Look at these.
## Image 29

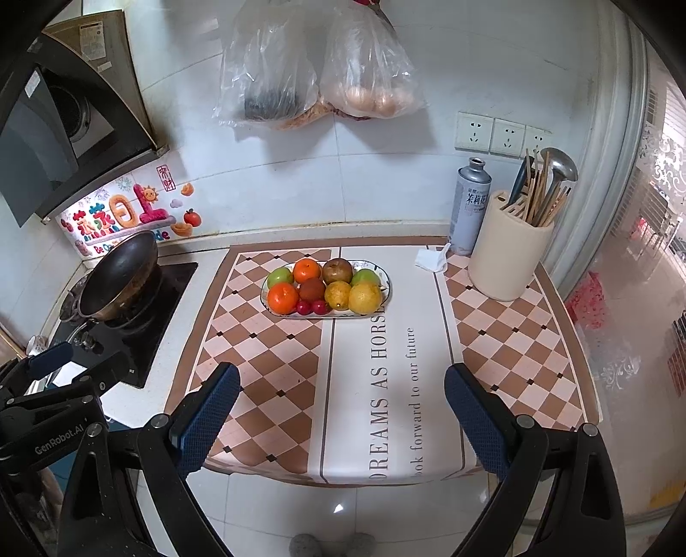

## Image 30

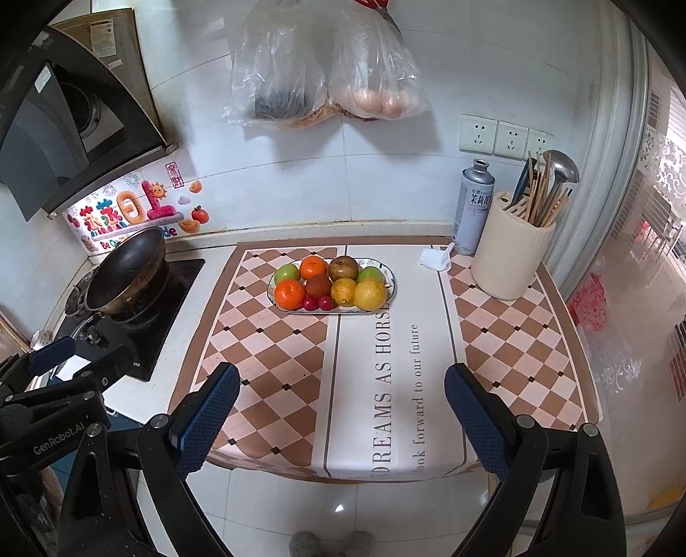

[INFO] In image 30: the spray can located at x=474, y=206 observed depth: 52.2 cm.
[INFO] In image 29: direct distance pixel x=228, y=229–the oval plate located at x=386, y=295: 48.9 cm.
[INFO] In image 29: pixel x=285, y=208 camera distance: 65.0 cm.
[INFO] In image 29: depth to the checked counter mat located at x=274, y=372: 46.5 cm.
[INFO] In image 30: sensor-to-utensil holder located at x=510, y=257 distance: 44.5 cm.
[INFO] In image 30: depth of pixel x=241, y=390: 44.8 cm.
